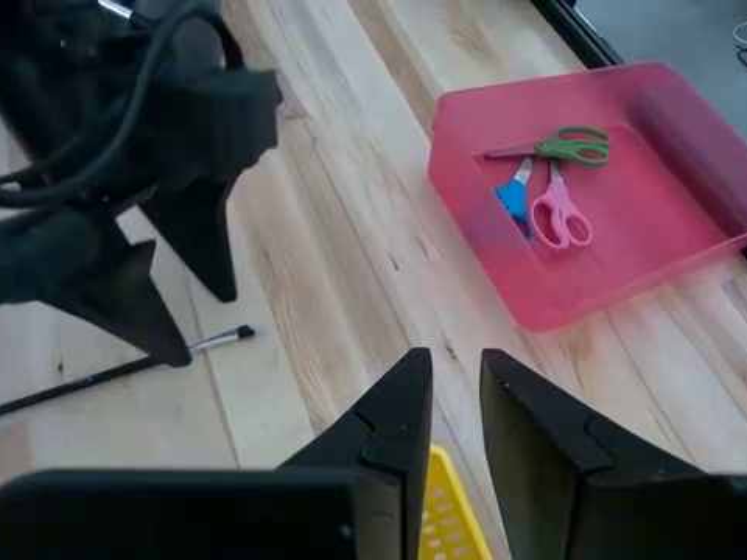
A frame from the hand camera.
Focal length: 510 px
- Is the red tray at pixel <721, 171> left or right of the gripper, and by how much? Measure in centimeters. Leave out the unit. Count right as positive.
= +26.8
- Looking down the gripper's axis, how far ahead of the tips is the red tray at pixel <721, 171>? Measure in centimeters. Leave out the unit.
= 36.0
